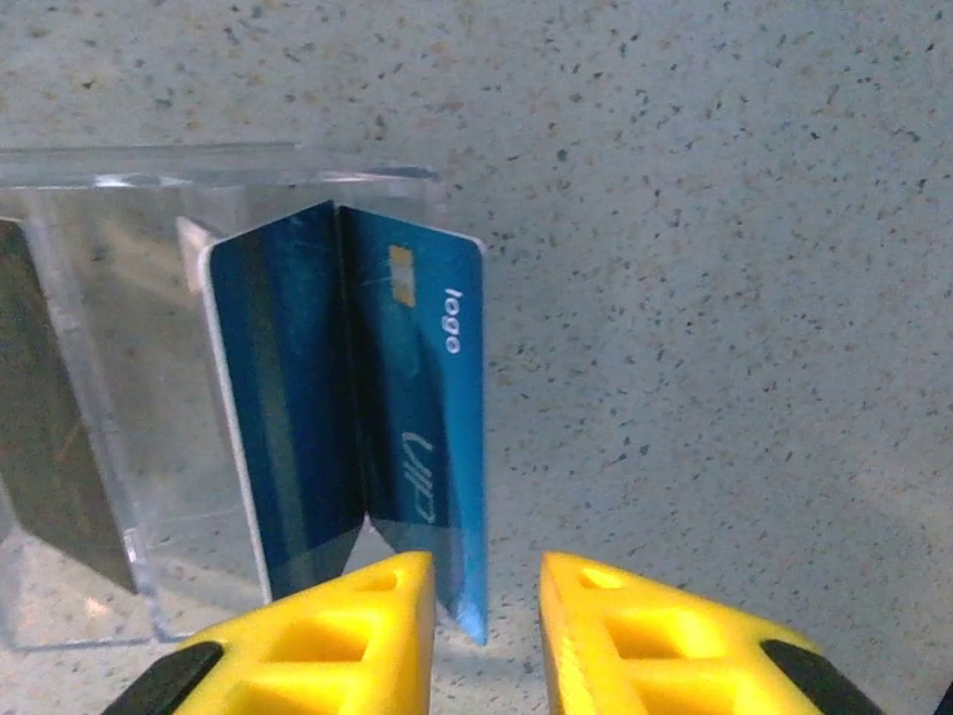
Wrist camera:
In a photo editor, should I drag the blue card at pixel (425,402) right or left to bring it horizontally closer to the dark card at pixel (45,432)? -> left
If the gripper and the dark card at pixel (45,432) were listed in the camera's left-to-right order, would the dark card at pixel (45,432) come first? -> yes
